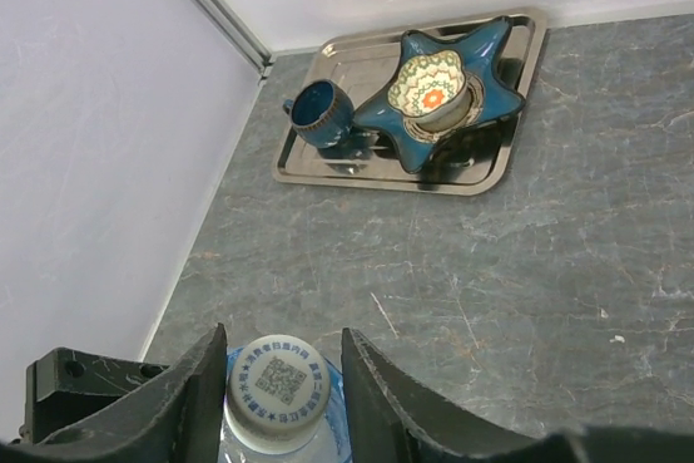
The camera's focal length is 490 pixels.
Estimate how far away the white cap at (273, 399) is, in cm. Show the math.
Actual size ≈ 3.5 cm
Endpoints: (254, 449), (298, 339)
Size in pixels = √((298 - 254)² + (449 - 339)²) = 118 px
Depth = focal length × actual size / size in pixels = 490 × 3.5 / 118 = 14.5 cm
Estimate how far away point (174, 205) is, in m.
0.854
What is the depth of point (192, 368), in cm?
10.9
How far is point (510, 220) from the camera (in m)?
0.527
